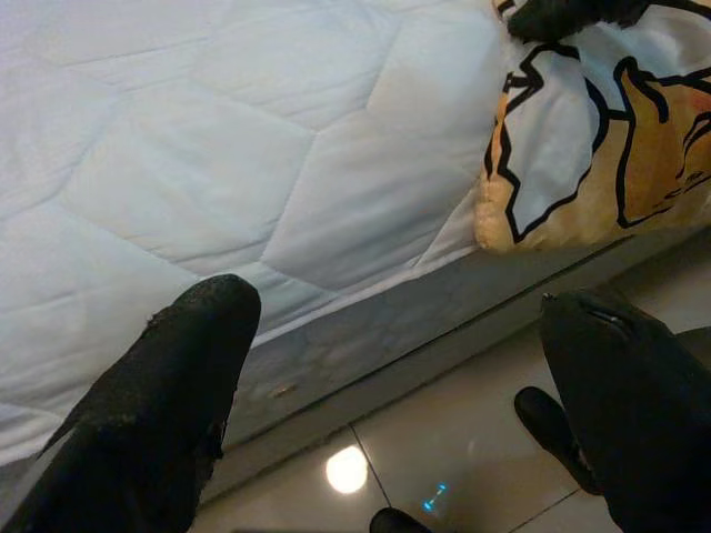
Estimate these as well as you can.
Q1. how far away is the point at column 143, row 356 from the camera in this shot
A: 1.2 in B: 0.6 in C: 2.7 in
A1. C: 2.7 in

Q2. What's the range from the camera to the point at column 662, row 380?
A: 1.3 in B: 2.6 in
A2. B: 2.6 in

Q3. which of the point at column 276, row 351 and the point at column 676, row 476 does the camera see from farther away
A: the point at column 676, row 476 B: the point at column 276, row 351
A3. B: the point at column 276, row 351

